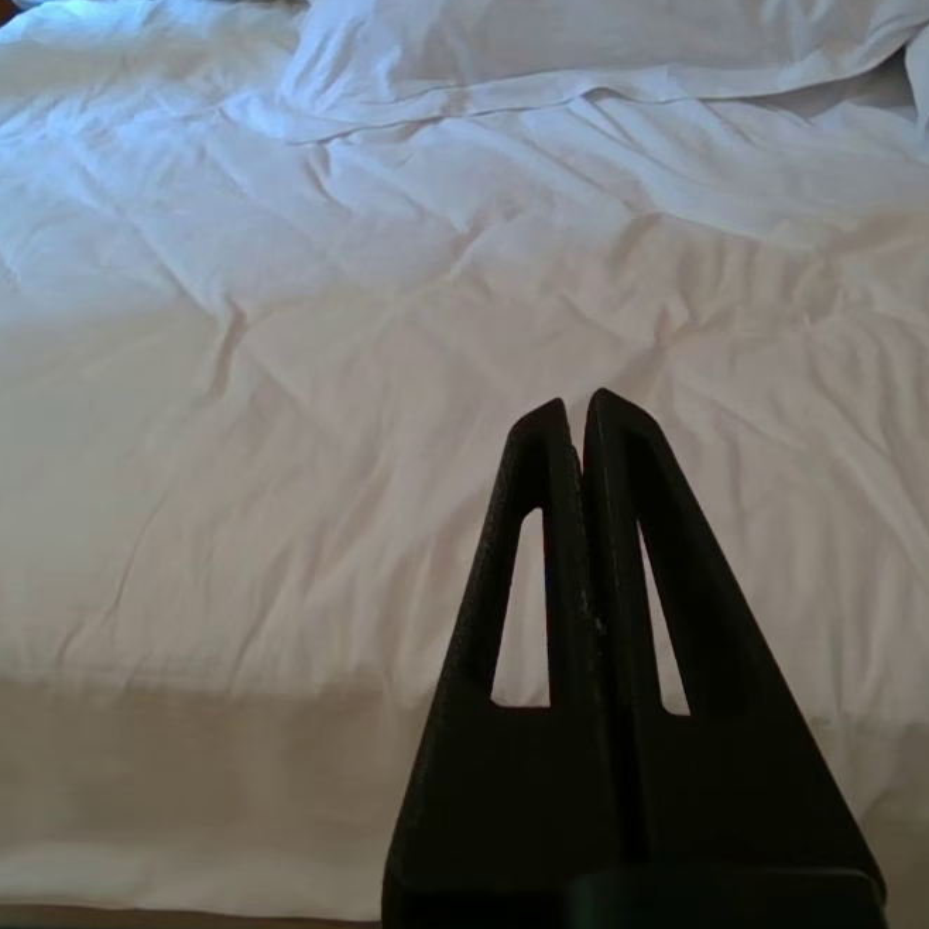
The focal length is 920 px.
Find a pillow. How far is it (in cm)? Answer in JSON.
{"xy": [468, 30], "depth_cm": 93.3}
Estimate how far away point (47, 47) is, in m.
1.103
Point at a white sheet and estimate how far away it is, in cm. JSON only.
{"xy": [60, 404], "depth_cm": 62.1}
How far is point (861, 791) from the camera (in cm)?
49.0
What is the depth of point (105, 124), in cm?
93.9
